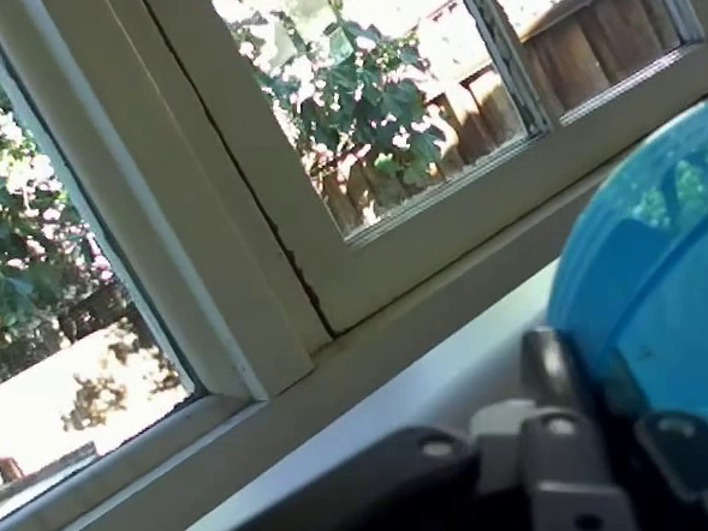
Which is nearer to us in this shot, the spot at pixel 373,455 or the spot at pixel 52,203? the spot at pixel 373,455
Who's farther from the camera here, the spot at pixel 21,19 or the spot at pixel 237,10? the spot at pixel 237,10
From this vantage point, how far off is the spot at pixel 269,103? approx. 62.8 centimeters
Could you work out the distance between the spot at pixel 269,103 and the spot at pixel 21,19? approx. 16.8 centimeters
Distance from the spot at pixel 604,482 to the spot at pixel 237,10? approx. 59.9 centimeters
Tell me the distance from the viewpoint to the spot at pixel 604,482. approx. 10.5 centimeters
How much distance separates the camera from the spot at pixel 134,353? approx. 60.3 centimeters
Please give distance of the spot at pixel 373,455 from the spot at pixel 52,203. approx. 52.4 centimeters
